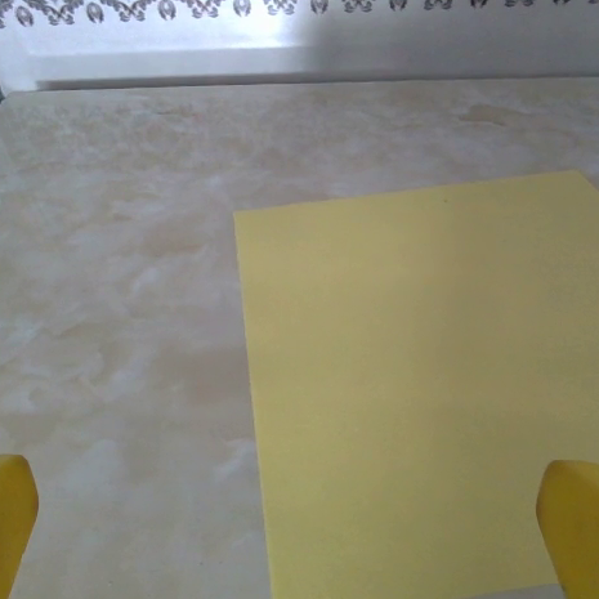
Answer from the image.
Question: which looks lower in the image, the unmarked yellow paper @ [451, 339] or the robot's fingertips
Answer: the robot's fingertips

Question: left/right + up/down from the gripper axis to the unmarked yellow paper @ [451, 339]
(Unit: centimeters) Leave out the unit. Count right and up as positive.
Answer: [6.8, -3.4]

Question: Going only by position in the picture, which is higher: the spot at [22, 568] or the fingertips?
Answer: the fingertips

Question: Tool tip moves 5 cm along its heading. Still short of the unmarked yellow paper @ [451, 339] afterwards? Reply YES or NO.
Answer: YES

